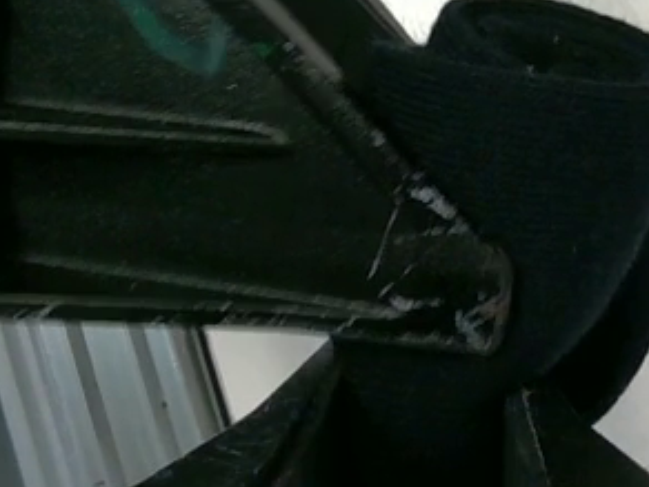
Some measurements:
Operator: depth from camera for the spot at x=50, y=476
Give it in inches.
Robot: 15.6
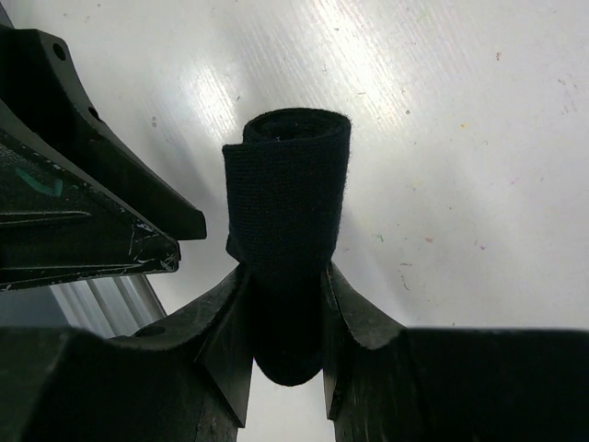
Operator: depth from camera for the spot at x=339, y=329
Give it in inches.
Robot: 3.1
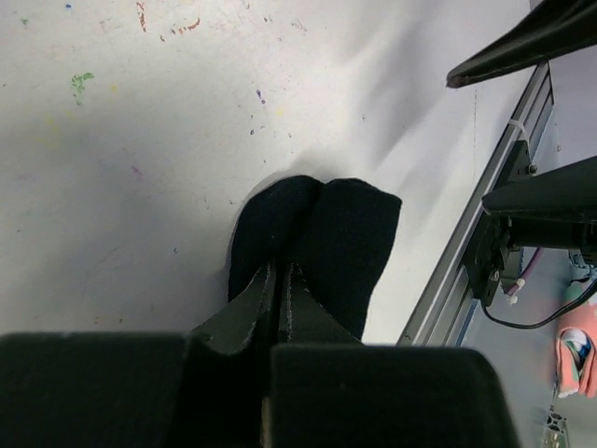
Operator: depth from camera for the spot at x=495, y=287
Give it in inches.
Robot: 13.9
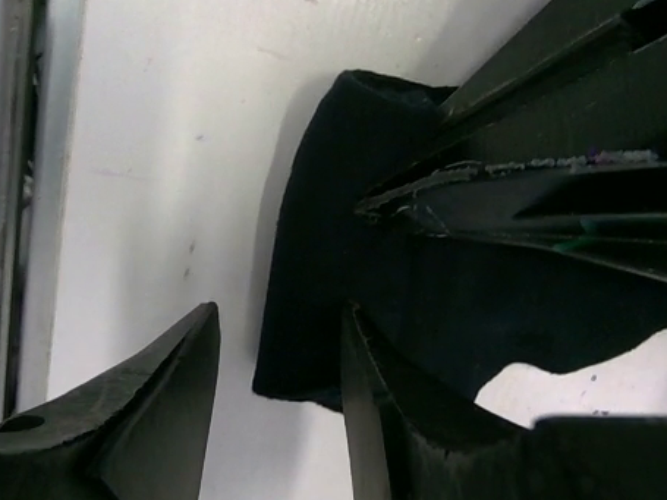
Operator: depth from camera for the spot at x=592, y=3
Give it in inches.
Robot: 4.1
